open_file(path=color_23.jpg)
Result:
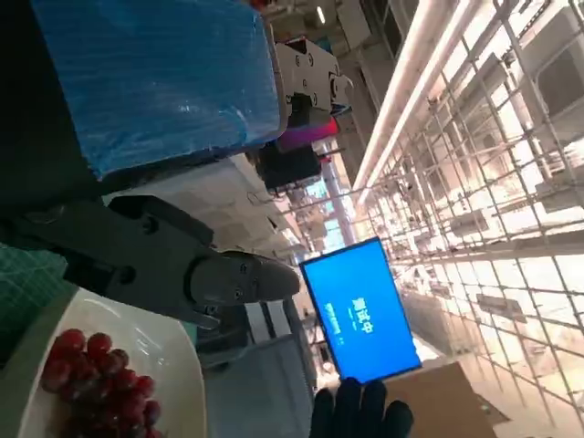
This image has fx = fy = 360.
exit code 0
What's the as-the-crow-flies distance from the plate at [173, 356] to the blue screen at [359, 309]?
1.10 metres
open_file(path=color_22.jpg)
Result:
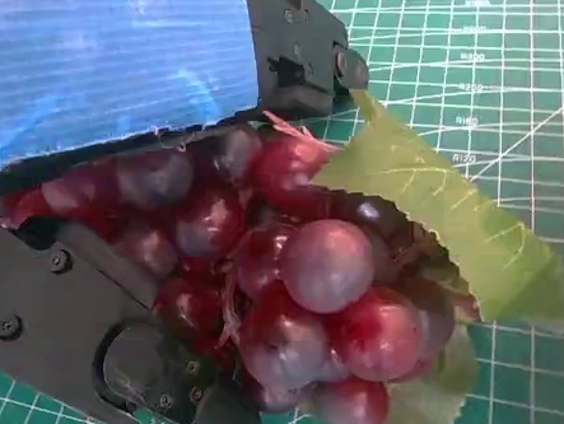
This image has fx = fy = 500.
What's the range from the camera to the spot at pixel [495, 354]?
0.13 metres
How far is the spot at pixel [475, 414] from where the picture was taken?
0.12 metres
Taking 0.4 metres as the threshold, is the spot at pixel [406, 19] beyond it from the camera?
no
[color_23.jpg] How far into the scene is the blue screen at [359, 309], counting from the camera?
1.41 metres
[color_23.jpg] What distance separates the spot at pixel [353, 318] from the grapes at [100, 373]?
1.24 metres
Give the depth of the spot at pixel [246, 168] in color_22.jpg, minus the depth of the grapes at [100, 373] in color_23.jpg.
-0.15 metres
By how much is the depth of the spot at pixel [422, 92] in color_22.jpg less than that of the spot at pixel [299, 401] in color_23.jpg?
1.04 metres
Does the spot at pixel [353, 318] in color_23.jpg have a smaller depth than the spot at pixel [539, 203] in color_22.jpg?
no
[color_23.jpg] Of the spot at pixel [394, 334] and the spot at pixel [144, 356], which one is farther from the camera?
the spot at pixel [394, 334]
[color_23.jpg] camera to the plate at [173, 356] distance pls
0.41 metres
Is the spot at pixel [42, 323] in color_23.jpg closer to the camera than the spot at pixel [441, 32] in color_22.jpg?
no
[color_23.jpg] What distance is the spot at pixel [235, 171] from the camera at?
1.96 metres
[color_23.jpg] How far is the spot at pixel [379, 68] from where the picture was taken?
5.35 metres
